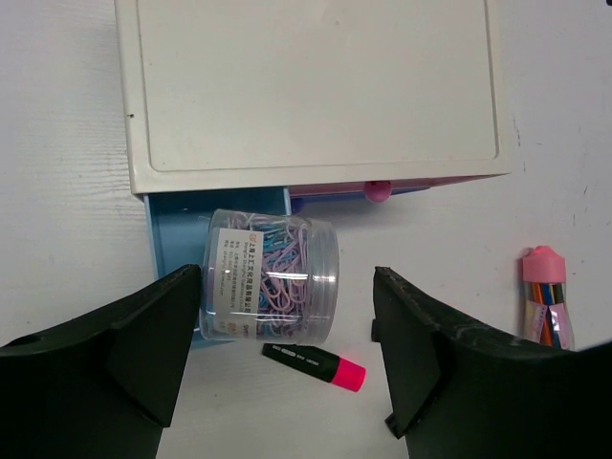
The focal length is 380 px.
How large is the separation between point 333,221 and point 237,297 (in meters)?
0.249

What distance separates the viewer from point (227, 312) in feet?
0.461

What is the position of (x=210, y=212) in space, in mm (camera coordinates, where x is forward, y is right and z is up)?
(259, -61, 14)

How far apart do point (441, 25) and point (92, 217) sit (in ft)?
0.977

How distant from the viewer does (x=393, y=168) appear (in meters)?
0.219

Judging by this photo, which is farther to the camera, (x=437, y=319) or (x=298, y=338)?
(x=298, y=338)

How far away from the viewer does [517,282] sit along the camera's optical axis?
0.450m

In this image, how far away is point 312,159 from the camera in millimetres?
204

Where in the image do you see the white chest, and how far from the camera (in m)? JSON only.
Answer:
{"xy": [316, 86], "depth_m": 0.206}

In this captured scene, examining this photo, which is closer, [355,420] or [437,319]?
[437,319]

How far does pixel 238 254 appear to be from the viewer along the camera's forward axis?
141mm

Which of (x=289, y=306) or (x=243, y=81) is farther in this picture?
(x=243, y=81)

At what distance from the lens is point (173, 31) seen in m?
0.184

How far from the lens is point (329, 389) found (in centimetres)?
37.5

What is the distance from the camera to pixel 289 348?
0.350m

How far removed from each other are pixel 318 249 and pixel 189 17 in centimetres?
13.6

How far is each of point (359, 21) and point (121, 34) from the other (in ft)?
0.419

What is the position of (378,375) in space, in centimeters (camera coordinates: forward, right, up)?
(39.2, 8.3, -14.9)
